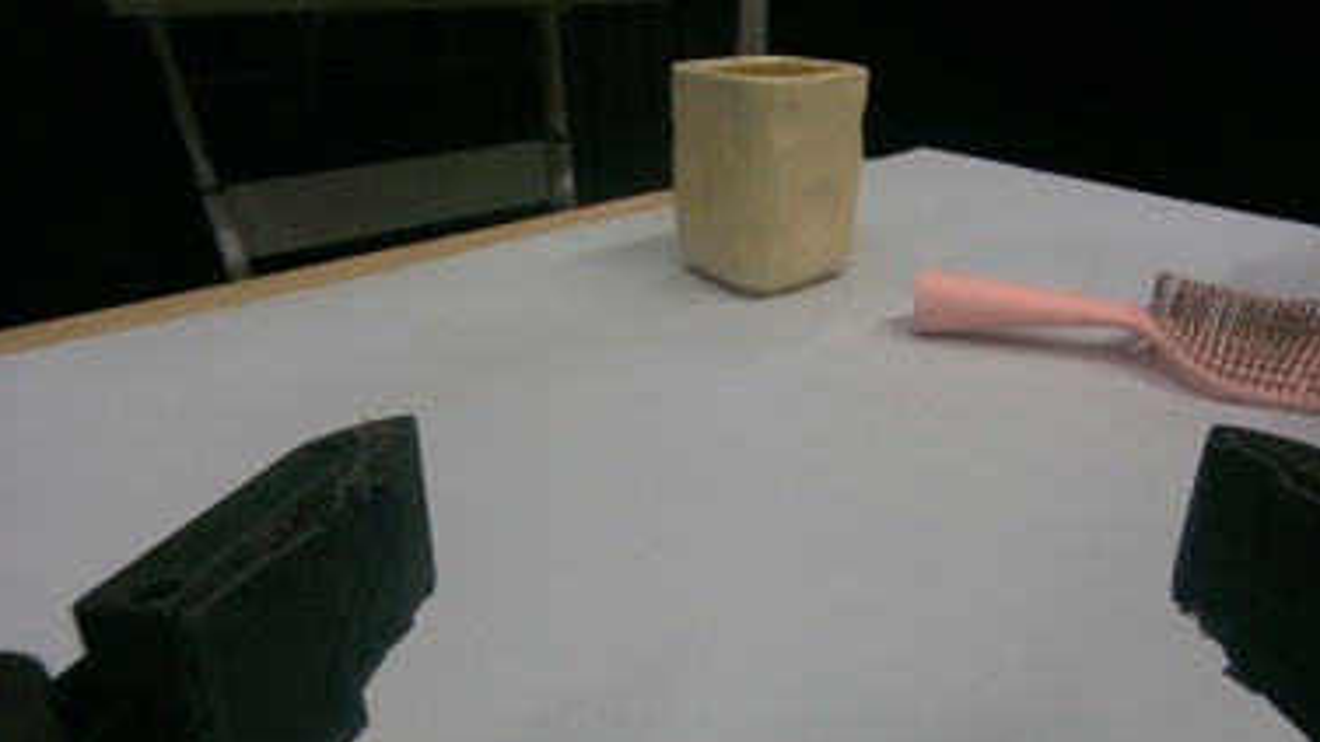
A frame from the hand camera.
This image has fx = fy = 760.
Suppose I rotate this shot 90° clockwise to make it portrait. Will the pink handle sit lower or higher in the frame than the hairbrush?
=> higher
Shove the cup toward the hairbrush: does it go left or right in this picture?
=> right
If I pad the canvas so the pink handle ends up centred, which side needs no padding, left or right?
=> left
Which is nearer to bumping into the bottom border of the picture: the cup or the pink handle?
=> the pink handle
